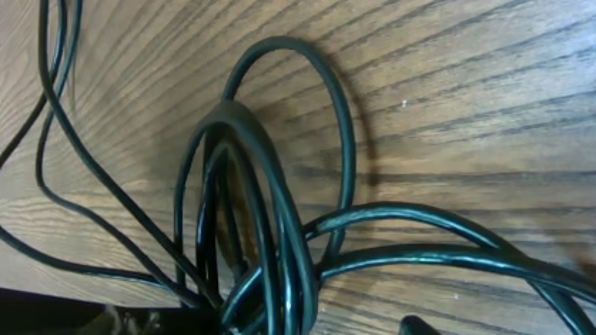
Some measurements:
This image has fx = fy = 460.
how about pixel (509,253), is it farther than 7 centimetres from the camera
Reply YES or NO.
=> YES.
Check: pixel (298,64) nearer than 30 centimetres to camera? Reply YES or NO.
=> YES.
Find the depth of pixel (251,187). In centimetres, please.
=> 14.3 centimetres.
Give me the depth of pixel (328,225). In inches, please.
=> 5.6 inches.
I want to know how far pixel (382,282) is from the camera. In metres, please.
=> 0.150 metres.
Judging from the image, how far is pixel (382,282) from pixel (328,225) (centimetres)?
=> 2.8 centimetres.
